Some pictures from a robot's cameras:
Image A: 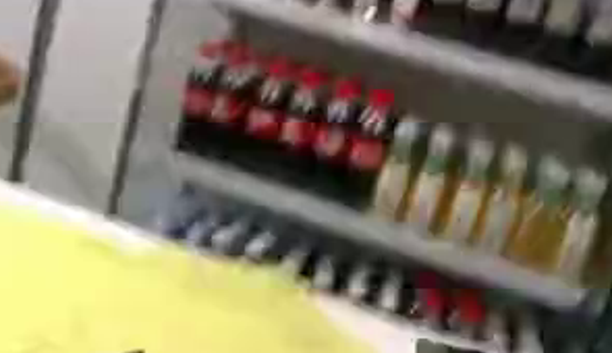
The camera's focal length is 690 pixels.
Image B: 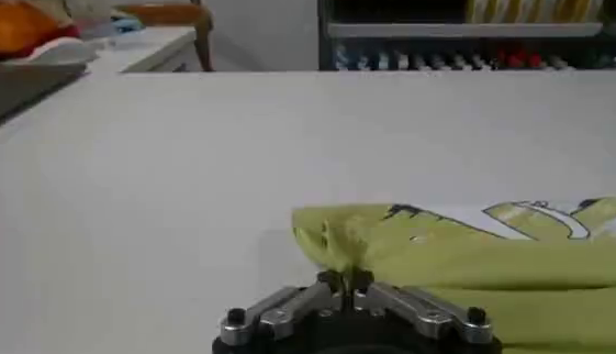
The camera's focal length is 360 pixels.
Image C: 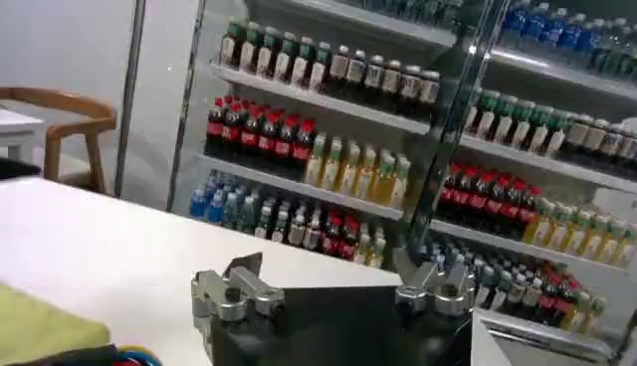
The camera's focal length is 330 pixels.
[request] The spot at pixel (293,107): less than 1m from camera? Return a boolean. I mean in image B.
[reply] true
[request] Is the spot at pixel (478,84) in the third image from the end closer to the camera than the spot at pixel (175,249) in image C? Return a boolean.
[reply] false
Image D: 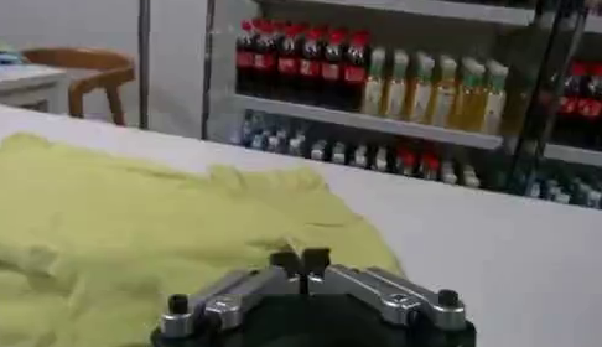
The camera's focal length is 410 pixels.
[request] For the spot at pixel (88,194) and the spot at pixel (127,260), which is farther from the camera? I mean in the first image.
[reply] the spot at pixel (88,194)
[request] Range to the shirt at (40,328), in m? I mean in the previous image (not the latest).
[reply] 0.31m
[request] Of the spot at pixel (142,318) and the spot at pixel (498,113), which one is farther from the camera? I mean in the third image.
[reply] the spot at pixel (498,113)
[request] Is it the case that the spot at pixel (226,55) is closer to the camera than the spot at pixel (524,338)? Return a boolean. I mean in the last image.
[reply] false
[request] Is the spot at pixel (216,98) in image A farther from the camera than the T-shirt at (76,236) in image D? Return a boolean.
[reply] true
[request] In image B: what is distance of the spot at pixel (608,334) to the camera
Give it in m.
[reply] 0.18m
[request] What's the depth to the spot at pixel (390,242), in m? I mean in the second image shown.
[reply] 0.25m
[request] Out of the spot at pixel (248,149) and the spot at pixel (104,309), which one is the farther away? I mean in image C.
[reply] the spot at pixel (248,149)
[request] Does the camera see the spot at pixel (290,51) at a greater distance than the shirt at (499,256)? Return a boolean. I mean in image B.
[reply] true
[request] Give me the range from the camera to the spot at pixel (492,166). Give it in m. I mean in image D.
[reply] 1.32m
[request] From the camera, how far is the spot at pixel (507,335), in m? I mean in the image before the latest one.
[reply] 1.35m
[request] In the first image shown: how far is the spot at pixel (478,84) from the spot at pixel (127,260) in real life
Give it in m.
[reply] 1.04m
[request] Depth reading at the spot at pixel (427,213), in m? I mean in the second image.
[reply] 0.26m
